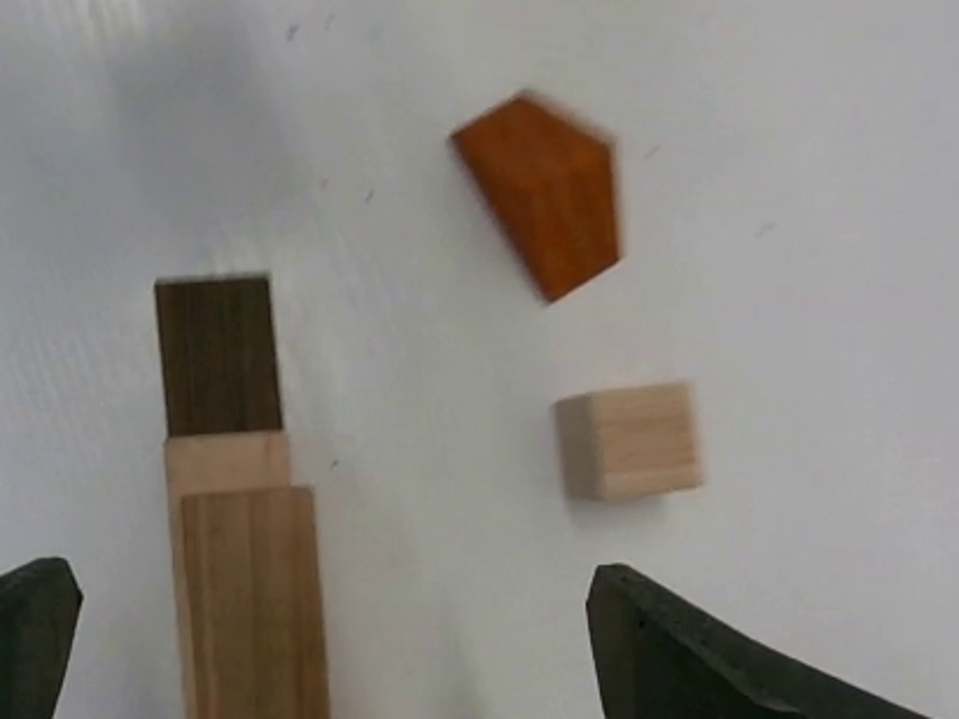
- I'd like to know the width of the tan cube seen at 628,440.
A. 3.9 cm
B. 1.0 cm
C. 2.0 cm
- A
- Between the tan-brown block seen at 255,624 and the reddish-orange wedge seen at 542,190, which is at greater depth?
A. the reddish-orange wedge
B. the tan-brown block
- A
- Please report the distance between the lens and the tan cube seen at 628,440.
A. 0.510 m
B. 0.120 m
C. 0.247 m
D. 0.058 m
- C
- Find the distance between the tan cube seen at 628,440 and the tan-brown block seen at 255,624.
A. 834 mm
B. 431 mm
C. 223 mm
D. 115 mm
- D
